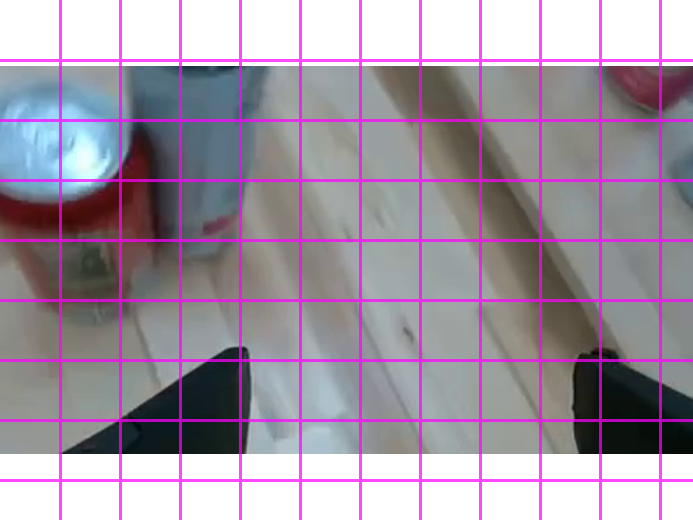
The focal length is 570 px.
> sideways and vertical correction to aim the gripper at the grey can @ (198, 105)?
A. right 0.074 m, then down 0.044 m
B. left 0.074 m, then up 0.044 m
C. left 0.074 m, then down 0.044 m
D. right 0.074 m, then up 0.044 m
B
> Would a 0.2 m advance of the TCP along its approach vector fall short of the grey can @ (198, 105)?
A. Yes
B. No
B
